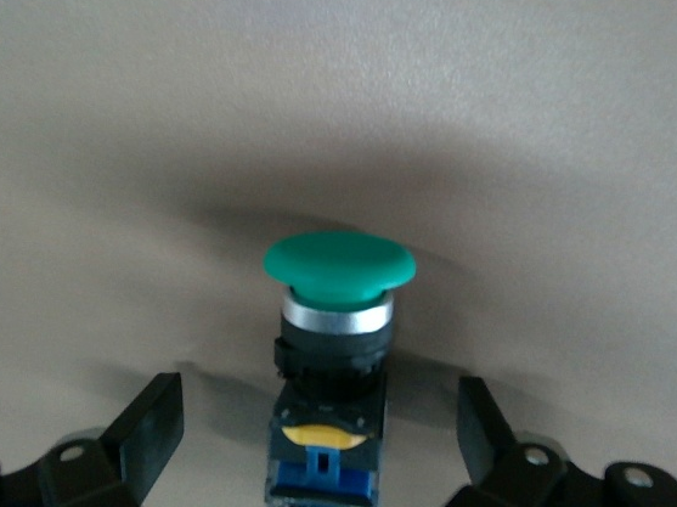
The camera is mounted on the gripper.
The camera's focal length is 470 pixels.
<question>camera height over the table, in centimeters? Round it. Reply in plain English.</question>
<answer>The camera is at 14 cm.</answer>
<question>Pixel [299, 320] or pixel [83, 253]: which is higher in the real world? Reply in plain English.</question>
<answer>It's pixel [299, 320].</answer>
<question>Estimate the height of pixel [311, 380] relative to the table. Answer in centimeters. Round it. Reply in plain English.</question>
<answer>Its height is 3 cm.</answer>
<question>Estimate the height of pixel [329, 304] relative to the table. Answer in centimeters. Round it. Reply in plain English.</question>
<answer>Its height is 3 cm.</answer>
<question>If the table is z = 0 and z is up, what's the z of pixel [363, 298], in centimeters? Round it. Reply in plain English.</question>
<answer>It's 3 cm up.</answer>
